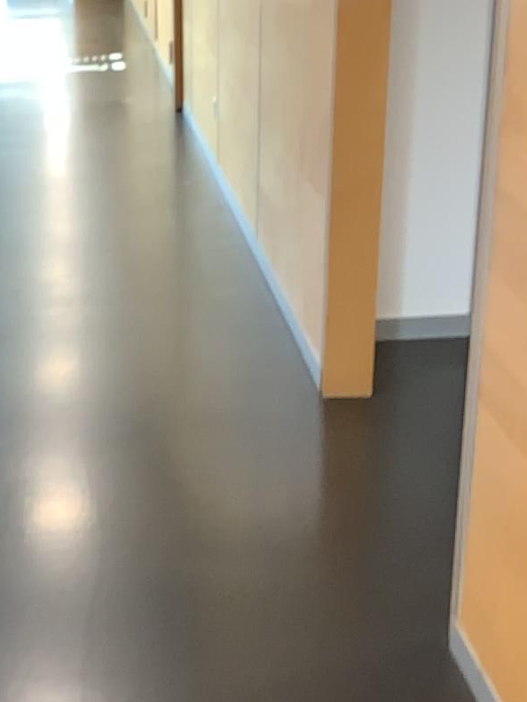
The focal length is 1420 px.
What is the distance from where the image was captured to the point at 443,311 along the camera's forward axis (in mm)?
4891

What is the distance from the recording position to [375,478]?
3.82m

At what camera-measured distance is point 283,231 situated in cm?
502

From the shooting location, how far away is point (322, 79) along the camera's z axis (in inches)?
161

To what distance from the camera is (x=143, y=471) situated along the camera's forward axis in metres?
3.83

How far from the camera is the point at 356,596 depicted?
3.19 metres

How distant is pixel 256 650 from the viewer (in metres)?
2.95

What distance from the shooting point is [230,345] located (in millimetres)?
4852

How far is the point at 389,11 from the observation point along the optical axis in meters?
4.48
